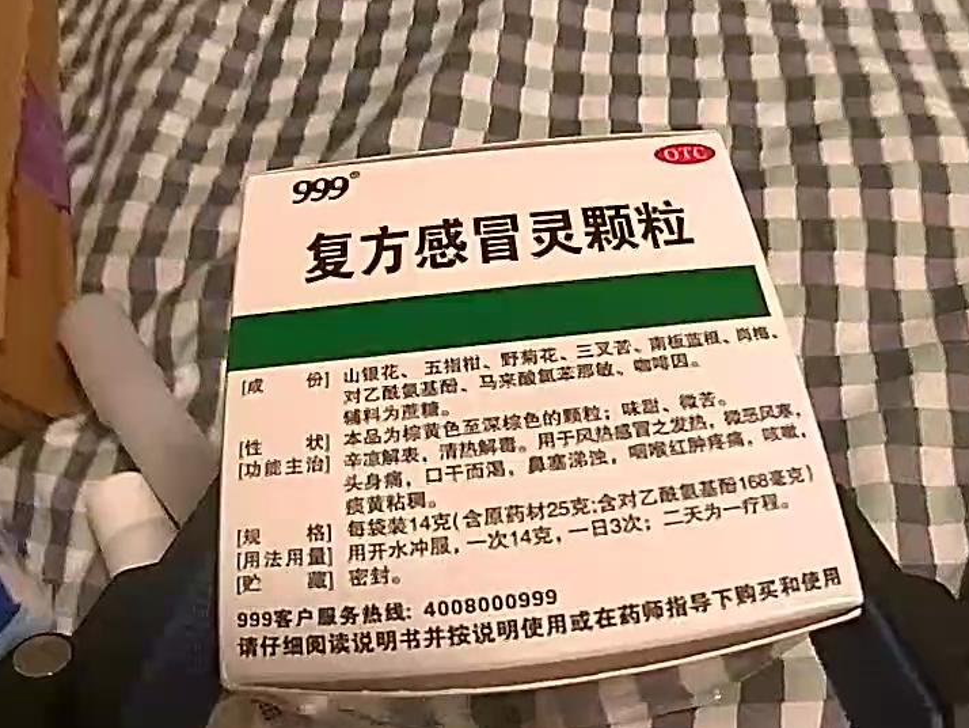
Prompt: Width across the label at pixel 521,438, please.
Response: approx. 3 in

